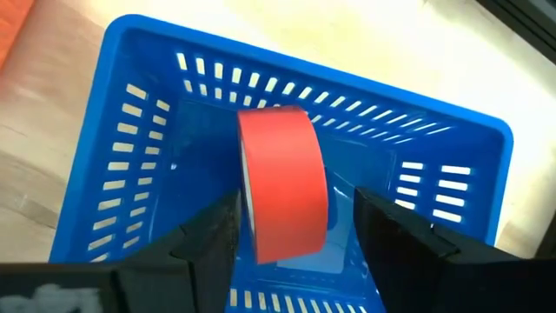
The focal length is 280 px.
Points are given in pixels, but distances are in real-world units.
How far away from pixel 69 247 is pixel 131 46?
2.73 inches

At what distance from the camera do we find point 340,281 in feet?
0.533

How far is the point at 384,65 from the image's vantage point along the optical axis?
16.6cm

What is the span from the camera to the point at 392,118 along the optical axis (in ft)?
0.406

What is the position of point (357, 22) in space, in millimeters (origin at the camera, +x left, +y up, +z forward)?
(-47, 78, 163)

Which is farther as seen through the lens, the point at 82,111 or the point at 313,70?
the point at 82,111

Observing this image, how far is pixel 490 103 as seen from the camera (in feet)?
0.586

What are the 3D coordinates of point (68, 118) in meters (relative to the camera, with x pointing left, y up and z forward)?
(0.103, 0.019, 0.137)

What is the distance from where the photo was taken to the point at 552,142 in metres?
0.187

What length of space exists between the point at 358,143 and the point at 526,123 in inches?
4.71

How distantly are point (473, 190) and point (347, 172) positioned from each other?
61 millimetres

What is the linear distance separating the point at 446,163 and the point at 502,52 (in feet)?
0.336

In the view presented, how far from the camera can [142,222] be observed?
136mm

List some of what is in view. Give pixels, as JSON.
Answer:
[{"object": "red tape roll", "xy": [282, 182]}, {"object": "blue basket", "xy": [138, 122]}]

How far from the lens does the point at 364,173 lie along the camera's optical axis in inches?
6.50

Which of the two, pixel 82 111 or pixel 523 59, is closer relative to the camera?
pixel 82 111

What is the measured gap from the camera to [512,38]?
7.12 inches

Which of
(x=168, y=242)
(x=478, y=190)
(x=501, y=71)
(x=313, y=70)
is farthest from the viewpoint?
(x=501, y=71)
